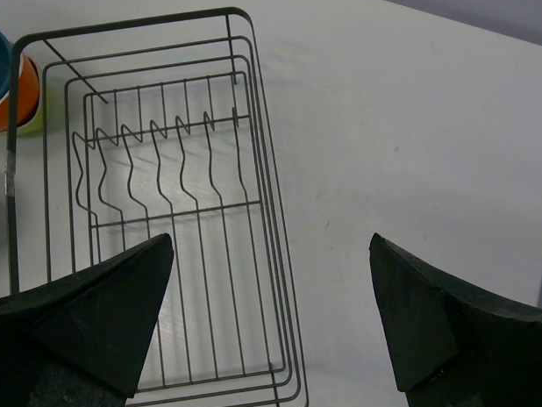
Prompt: How far does the camera sit from the spot at x=342, y=182? Reply in plain English.
Response: It's 17.0 inches away.

Prompt: Estimate the distance from the camera to the spot at x=437, y=53. Reply in plain English.
Response: 18.0 inches from the camera.

Prompt: Give me the range from the camera to the spot at x=151, y=62. Reply in plain English.
Response: Looks like 18.5 inches.

Prompt: Camera distance of the spot at x=240, y=262? Reply in plain English.
Response: It's about 16.5 inches away.

Prompt: Compute the depth of the spot at x=465, y=200 in camera coordinates. Reply in plain English.
Response: 16.7 inches from the camera.

Prompt: quick q: the spot at x=410, y=138 under 35 inches from the cam? (Y/N)
Response: Y

